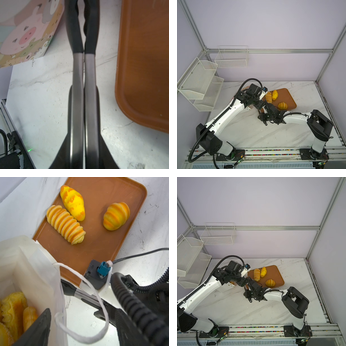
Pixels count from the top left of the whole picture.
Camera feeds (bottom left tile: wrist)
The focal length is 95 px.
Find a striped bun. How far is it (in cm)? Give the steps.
Position in the image: (116, 216)
Edge pixels: (106, 210), (125, 222)
Apparent size = √((125 - 106)² + (222 - 210)²) = 22 px
Physical size ≈ 6.7 cm
Distance = focal length · physical size / apparent size = 95 · 6.7 / 22 = 28.9 cm
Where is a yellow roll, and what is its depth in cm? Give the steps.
Position in the image: (73, 202)
Edge pixels: (64, 206), (83, 199)
Apparent size = √((83 - 64)² + (206 - 199)²) = 20 px
Physical size ≈ 6.4 cm
Distance = focal length · physical size / apparent size = 95 · 6.4 / 20 = 30.4 cm
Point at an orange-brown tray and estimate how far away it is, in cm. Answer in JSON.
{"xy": [105, 247], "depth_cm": 31.4}
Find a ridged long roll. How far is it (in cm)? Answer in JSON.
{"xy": [66, 224], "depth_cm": 28.5}
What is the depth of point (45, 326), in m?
0.079
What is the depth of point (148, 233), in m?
0.312
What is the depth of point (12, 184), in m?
0.368
